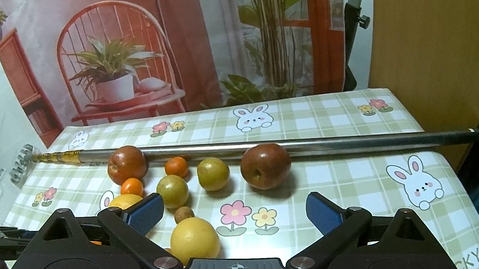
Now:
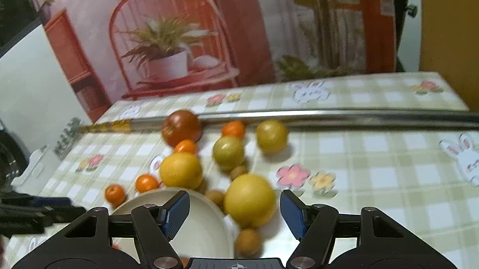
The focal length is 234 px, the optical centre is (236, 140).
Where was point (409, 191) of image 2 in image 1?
hidden
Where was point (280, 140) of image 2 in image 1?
[222, 177]
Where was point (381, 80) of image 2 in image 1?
[327, 101]
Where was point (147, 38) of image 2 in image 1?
[94, 61]
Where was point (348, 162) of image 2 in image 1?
[290, 196]
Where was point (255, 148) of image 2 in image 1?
[198, 184]
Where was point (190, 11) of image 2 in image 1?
[136, 32]
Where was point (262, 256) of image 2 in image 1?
out of view
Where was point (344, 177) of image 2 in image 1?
[285, 212]
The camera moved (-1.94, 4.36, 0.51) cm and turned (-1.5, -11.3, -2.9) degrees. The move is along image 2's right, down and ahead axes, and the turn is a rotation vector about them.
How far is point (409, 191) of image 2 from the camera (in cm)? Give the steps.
Same point in image 1: hidden, so can't triangulate
Depth ~ 21.3 cm
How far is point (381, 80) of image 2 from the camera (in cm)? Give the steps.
Same point in image 1: (327, 101)
Lens distortion: too large to triangulate
Depth ~ 40.3 cm
